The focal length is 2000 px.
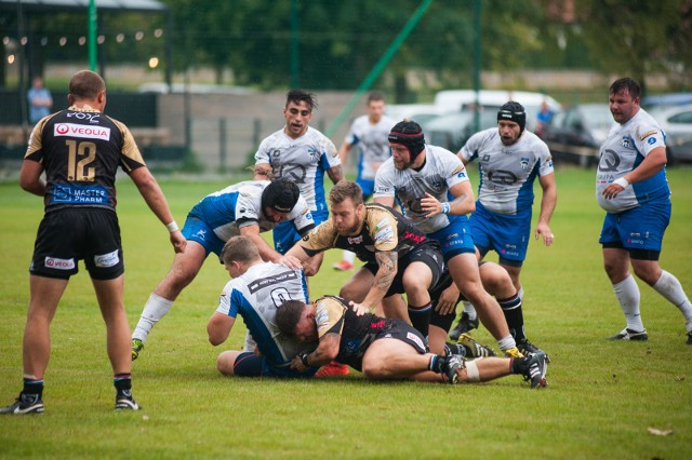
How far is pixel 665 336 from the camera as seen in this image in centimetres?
1928

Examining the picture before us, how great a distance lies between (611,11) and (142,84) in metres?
29.0

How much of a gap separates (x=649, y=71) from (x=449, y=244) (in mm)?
59729

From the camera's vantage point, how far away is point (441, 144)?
2067 inches

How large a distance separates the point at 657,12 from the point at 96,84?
63.1 metres

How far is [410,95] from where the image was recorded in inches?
2275

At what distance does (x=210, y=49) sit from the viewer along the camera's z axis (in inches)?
2101

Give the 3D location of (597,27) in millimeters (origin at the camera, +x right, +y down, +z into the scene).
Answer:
(9824, -7923, 78312)

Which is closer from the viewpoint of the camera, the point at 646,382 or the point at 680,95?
the point at 646,382

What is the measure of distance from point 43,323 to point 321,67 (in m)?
40.6

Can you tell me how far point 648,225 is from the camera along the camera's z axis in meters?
18.9

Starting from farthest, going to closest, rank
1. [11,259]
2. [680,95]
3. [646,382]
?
[680,95] → [11,259] → [646,382]

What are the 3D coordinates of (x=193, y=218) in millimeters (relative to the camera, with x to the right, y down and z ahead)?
(-1371, -102, 17953)

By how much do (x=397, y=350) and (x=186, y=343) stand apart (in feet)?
13.8

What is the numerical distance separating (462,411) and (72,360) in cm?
478

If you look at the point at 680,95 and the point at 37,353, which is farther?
the point at 680,95

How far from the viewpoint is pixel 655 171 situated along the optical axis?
60.5ft

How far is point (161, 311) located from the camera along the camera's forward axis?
17641 mm

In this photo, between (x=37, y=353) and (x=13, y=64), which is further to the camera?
(x=13, y=64)

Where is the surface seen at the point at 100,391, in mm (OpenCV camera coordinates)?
(-1780, 1170, 14500)

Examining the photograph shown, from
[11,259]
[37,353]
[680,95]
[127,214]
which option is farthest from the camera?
[680,95]

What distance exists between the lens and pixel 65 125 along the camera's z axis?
1290 cm

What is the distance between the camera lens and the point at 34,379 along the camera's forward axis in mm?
12922
